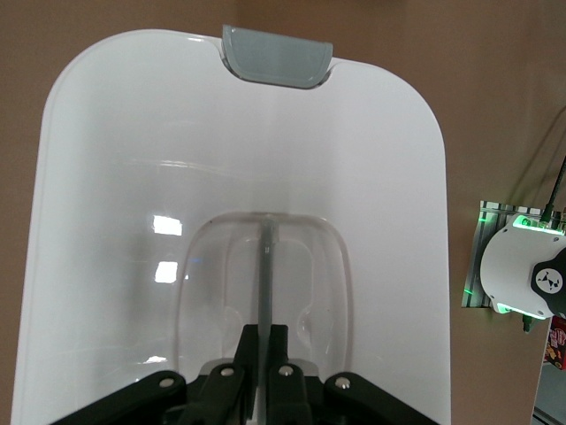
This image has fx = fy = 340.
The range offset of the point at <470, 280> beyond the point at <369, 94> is 423 millimetres.
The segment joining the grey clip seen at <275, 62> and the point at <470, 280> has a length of 584 millimetres.
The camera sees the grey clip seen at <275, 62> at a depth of 176 millimetres.
